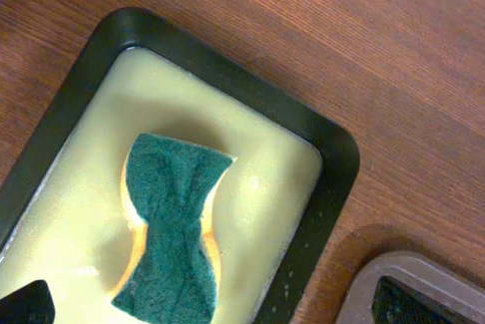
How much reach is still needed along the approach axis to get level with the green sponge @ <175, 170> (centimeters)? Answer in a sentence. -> Moving straight along its axis, the tool tip reaches the level of the green sponge @ <175, 170> after 11.6 centimeters.
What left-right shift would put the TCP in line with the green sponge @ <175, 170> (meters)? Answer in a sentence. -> The lateral move that lines the hand up with the green sponge @ <175, 170> is 0.024 meters to the left.
